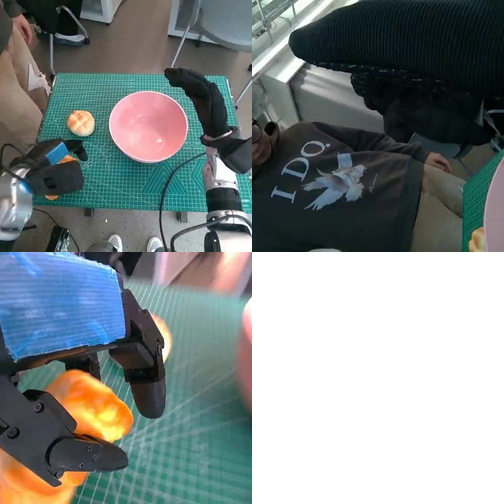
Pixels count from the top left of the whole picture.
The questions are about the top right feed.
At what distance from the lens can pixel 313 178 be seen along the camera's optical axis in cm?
57.0

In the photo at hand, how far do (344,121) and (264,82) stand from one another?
1303 mm

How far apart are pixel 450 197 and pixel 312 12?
3632mm

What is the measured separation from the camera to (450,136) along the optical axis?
3.854 feet

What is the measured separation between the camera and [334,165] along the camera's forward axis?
0.598 m

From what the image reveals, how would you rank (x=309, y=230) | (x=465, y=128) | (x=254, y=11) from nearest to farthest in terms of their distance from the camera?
1. (x=309, y=230)
2. (x=465, y=128)
3. (x=254, y=11)

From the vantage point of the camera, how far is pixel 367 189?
0.563 m

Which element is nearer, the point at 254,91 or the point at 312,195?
the point at 312,195

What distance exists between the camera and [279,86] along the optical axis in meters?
3.119

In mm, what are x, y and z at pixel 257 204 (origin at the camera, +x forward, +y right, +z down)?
(530, -298, 194)

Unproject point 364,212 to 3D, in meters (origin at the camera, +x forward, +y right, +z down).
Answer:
(0.530, -0.033, 0.216)

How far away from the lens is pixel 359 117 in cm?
315.9

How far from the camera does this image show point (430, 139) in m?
1.248

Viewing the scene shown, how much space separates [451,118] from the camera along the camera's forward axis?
117.4cm

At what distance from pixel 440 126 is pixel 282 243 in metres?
0.934

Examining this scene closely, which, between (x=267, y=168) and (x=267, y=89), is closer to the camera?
(x=267, y=168)

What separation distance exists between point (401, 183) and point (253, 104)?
3320 millimetres
